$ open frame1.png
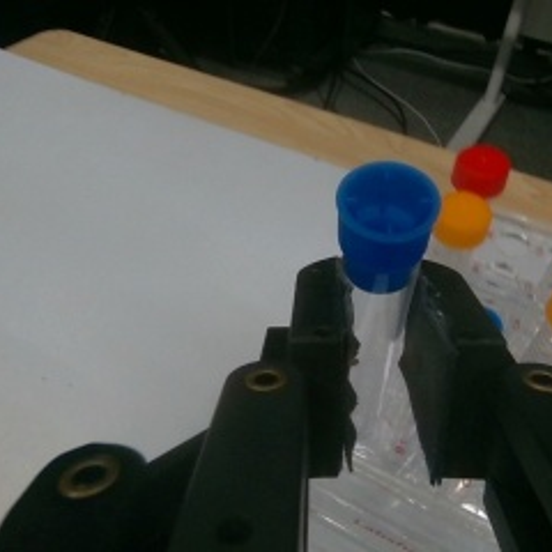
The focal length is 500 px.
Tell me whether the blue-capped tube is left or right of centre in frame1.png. right
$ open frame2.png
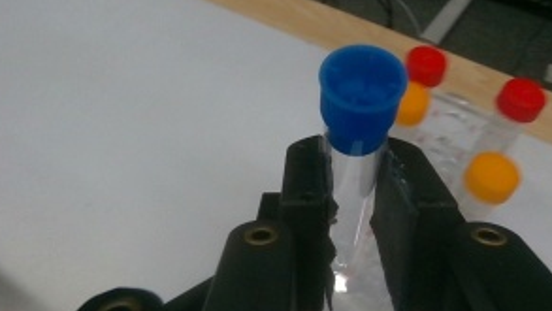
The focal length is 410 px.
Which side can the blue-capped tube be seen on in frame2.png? right
